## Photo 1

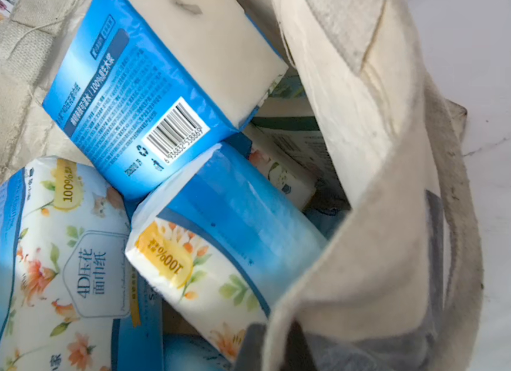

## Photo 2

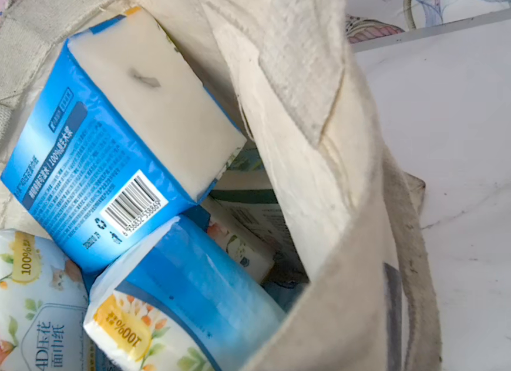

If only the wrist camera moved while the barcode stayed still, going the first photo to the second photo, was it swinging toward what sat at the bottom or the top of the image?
the top

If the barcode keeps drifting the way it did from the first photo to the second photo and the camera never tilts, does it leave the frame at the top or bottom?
bottom

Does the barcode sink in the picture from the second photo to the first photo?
no

